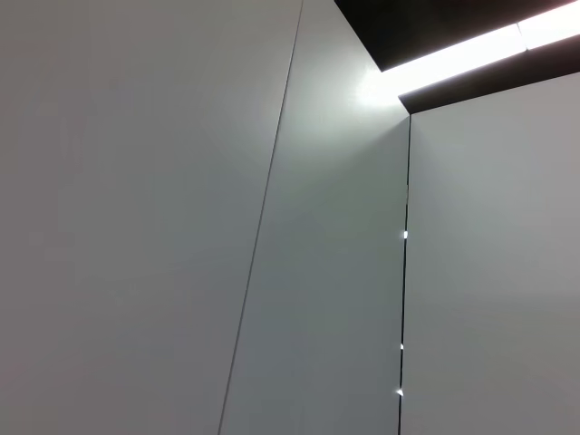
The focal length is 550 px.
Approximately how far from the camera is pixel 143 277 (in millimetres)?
525

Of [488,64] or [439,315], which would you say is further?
[488,64]

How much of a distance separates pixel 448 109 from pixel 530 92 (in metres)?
0.171

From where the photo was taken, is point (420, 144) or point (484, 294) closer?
point (484, 294)

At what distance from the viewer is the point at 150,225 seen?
541 millimetres

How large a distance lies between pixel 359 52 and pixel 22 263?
30.67 inches

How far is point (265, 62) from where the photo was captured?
75.5cm

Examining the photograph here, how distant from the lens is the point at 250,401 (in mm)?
630

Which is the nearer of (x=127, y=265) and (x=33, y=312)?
(x=33, y=312)

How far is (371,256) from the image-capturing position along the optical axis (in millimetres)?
967

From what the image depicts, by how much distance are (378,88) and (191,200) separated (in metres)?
0.633

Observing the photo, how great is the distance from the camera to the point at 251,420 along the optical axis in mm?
626

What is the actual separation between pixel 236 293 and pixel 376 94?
608mm

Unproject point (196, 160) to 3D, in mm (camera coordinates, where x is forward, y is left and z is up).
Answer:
(610, 97, 65)

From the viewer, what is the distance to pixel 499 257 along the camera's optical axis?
984mm

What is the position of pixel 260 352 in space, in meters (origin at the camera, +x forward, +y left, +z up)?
(0.659, 0.028, -0.159)

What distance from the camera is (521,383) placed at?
0.861 meters

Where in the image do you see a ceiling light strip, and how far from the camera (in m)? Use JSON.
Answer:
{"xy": [471, 50], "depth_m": 2.661}
